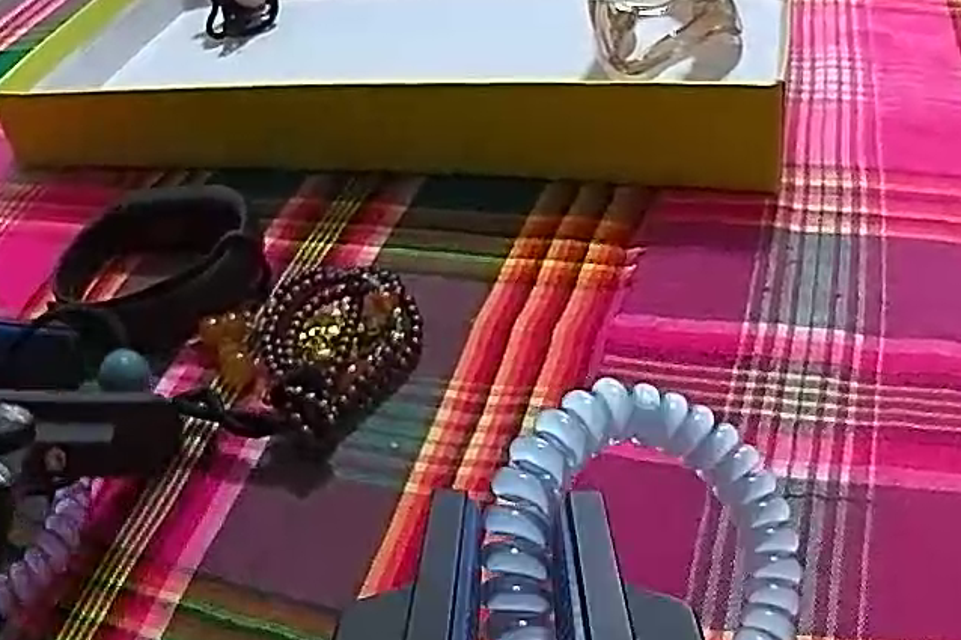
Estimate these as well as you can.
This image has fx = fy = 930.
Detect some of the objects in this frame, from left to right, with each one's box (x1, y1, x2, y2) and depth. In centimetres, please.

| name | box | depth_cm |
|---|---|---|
| black hair tie | [44, 185, 270, 373] | 25.9 |
| brown beaded hair tie | [200, 267, 423, 455] | 21.6 |

